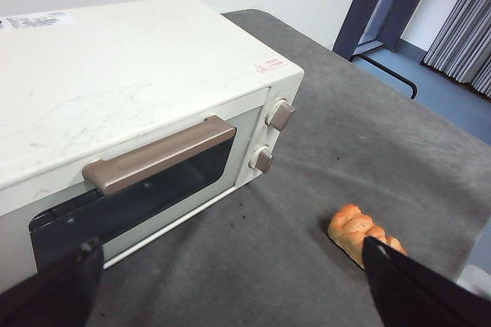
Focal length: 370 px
How far should you strafe to line up with the handle at (130, 168) (cm)? Round it.
The lateral offset of the handle at (130, 168) from the gripper fingertips is 8 centimeters to the left.

How far should you strafe to line up with the bread at (349, 228) (cm)? Round it.
The lateral offset of the bread at (349, 228) from the gripper fingertips is 15 centimeters to the right.

What's the remaining forward stroke to the handle at (130, 168) (cm)? Round it.
The remaining forward travel before the fingers are even with the handle at (130, 168) is 16 centimeters.

How far is the bread at (349, 228) from where the picture was taken (cm)? Round it.
The bread at (349, 228) is at a depth of 51 centimeters.

